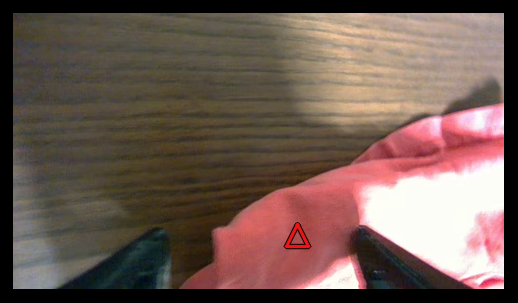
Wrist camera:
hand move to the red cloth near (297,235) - 0.5 inches to the right; 0.3 inches up; 0.2 inches back
